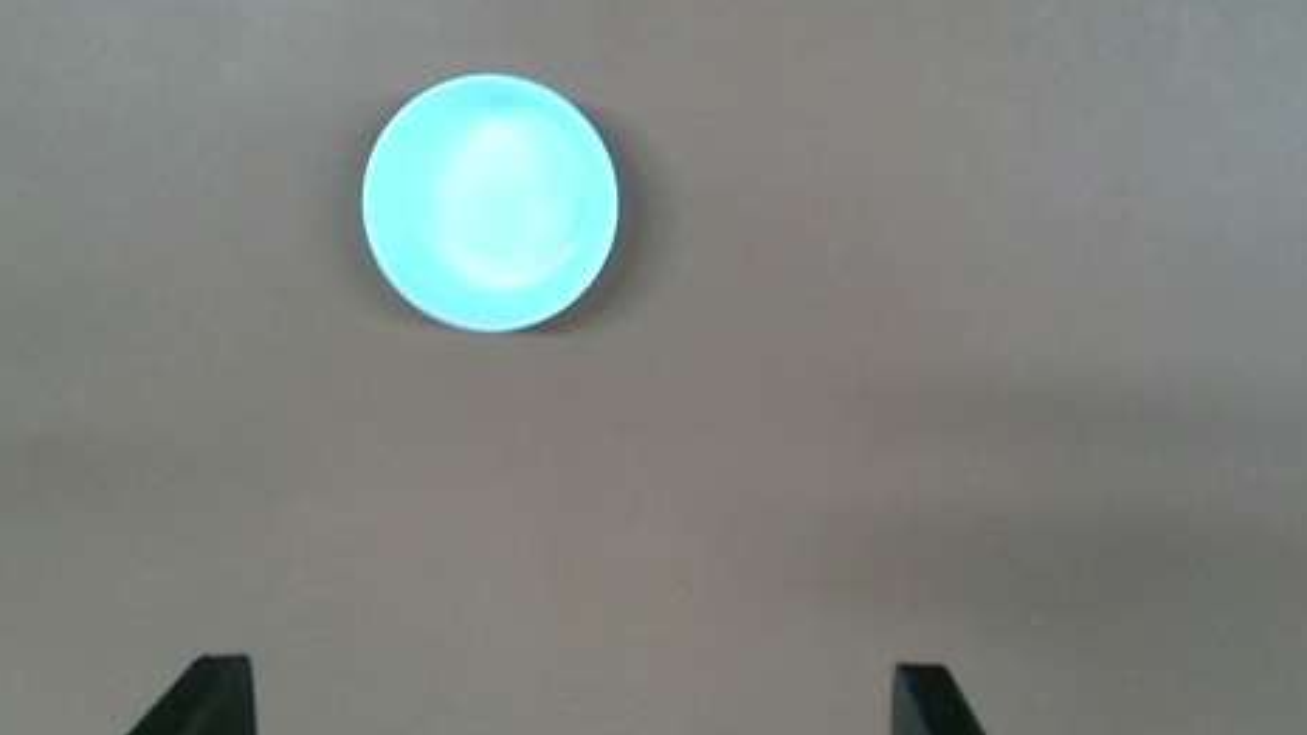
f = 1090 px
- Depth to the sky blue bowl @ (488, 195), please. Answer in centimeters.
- I'd say 55 cm.
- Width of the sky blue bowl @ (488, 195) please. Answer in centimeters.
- Around 12 cm across.
